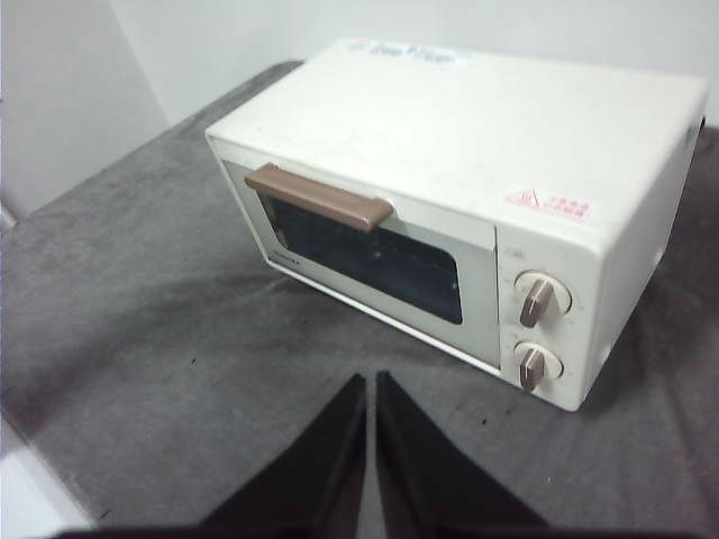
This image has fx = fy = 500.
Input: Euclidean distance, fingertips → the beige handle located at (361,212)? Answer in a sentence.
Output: The beige handle located at (361,212) lies roughly 9.7 in from the fingertips.
